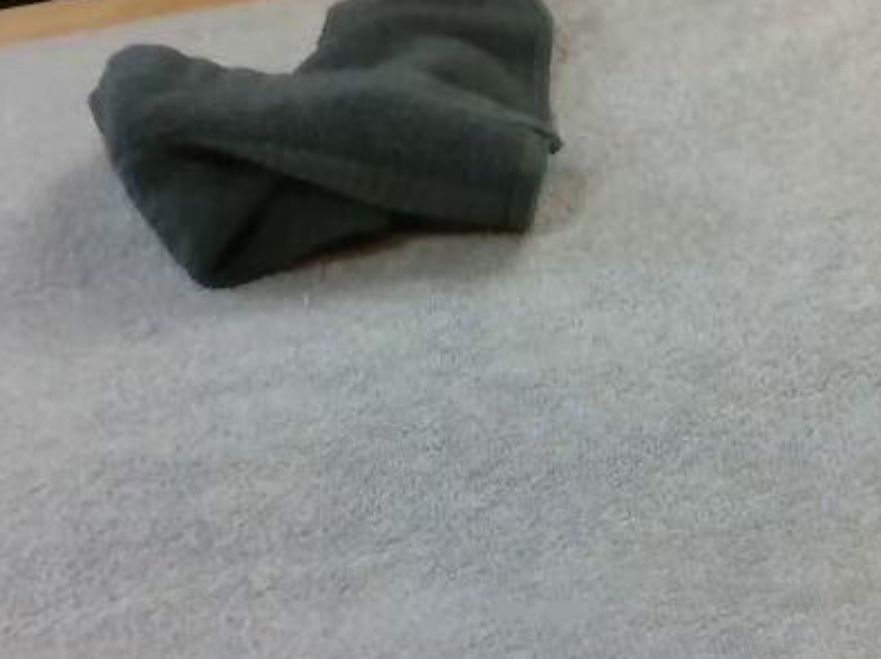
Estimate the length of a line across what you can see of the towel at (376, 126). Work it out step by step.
Physical size: about 17.0 cm
Edges: (125, 186), (549, 85)
Size in pixels = sqrt((549 - 125)^2 + (186 - 85)^2) = 436 px
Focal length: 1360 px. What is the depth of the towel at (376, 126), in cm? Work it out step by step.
Depth = focal length * physical size / size in pixels = 1360 * 17.0 / 436 = 53.0 cm
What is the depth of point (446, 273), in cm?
50.8
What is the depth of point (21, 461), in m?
0.472
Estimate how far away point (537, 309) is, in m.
0.488
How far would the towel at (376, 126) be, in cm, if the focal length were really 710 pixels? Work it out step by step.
Depth = focal length * physical size / size in pixels = 710 * 17.0 / 436 = 27.7 cm
